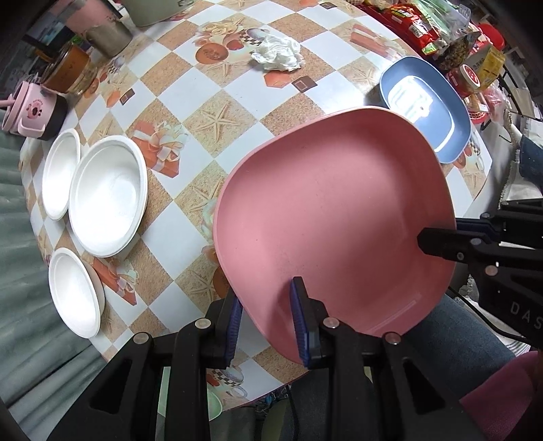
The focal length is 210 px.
Prompt: At which pixel can you see the pink square plate, and how far away, in cm?
Response: (336, 217), 14.1 cm

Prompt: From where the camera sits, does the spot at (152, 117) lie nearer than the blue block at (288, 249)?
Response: not in this picture

